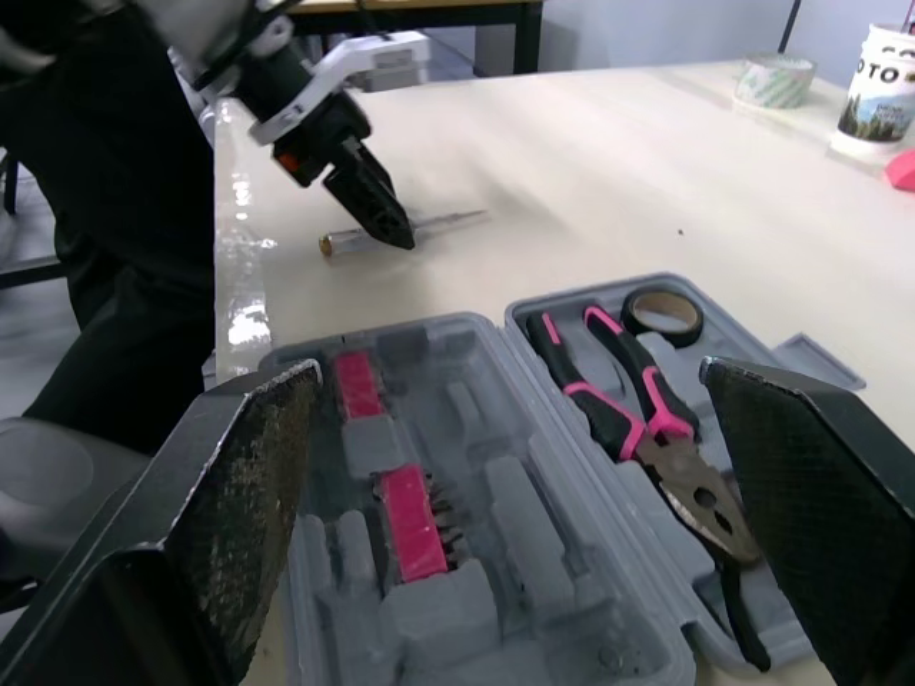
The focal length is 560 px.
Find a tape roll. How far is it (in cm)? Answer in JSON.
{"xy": [777, 79], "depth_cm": 60.0}
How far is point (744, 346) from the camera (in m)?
0.284
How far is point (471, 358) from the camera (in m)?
0.283
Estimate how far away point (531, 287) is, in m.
0.344
